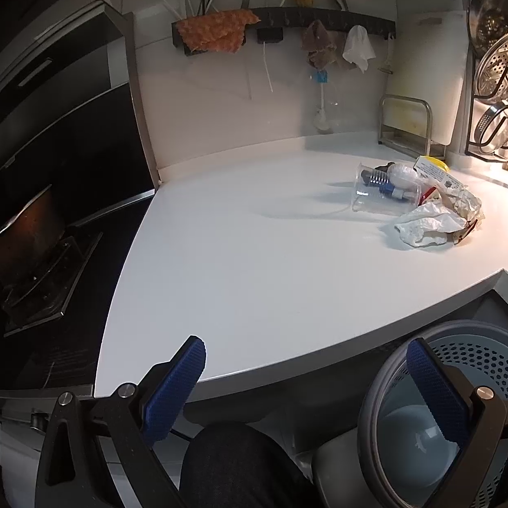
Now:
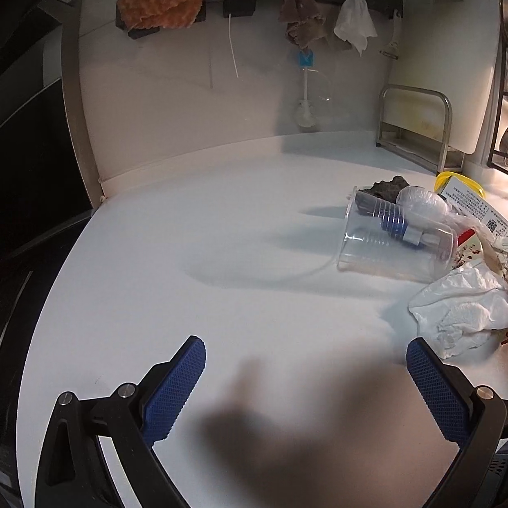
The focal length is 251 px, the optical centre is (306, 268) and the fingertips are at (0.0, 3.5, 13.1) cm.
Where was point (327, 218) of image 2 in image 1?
[343, 187]
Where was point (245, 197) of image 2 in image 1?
[284, 177]
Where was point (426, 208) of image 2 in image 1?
[404, 175]
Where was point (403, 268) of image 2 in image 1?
[393, 211]
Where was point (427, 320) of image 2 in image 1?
[404, 229]
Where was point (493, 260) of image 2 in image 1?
[448, 203]
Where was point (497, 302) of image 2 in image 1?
[445, 218]
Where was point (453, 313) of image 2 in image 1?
[418, 222]
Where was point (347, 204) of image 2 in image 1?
[355, 174]
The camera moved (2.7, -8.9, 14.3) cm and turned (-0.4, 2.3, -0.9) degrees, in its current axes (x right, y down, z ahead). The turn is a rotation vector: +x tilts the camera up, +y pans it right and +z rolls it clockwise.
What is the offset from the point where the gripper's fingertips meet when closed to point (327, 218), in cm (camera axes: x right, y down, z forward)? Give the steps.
Match in image 1: (343, 187)
Lens distortion: too large to triangulate
Depth ≈ 28.7 cm
Right of the camera = (x − centre x) × depth ÷ focal length = (327 − 306) × 28.7 ÷ 251 = 2.4 cm
Down from the camera = (y − centre y) × depth ÷ focal length = (218 − 268) × 28.7 ÷ 251 = -5.7 cm
Offset = (right, down, depth) − fingertips = (2.4, -5.7, 28.7) − (0.0, 3.5, 13.1) = (2.4, -9.2, 15.6) cm
Between the fingers? no
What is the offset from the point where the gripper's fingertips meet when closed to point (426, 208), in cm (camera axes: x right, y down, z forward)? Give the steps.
Match in image 1: (404, 175)
Lens distortion: too large to triangulate
Depth ≈ 20.5 cm
Right of the camera ≈ 10.9 cm
Down from the camera ≈ -5.4 cm
Offset = (right, down, depth) − fingertips = (10.9, -5.4, 20.5) − (0.0, 3.5, 13.1) = (10.9, -8.9, 7.4) cm
Between the fingers? no
